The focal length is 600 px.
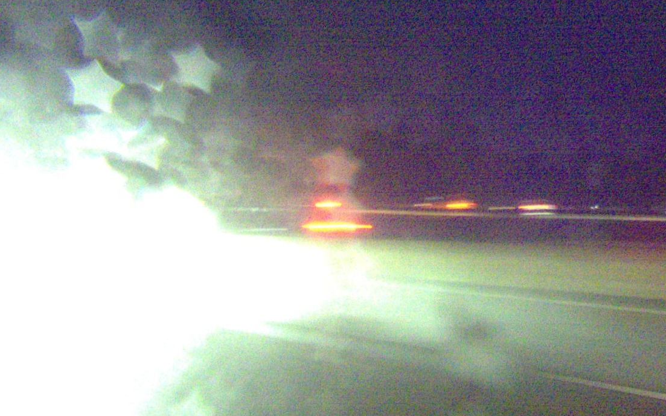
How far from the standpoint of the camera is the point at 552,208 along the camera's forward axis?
4704cm

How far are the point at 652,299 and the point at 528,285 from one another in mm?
2153

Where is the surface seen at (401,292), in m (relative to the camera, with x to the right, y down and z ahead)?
(1.52, 1.79, 13.10)

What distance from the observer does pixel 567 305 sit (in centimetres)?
960

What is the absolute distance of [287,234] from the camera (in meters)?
19.8

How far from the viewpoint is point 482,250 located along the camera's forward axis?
462 inches

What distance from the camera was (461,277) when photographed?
39.0 ft

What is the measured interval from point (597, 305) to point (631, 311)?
0.49 metres

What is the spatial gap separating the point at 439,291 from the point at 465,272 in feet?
2.51

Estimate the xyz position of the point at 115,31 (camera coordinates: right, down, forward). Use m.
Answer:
(-0.52, -0.41, 1.49)

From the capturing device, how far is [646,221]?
373 inches

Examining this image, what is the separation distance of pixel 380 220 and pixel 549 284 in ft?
51.7

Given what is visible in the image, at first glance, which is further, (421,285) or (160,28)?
(421,285)

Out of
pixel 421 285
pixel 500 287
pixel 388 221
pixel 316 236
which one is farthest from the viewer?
pixel 388 221

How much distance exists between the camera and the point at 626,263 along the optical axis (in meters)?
9.72

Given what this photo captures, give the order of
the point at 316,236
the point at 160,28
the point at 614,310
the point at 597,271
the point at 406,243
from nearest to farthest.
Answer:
the point at 160,28 → the point at 614,310 → the point at 597,271 → the point at 406,243 → the point at 316,236

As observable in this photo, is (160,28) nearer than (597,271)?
Yes

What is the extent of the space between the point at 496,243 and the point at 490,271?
538mm

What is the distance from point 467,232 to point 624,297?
5.54 meters

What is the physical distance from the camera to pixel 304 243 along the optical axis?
15629mm

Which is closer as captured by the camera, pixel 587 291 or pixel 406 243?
pixel 587 291

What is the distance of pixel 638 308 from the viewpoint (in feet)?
28.3

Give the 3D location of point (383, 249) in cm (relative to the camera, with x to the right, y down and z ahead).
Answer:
(114, 91, 1359)
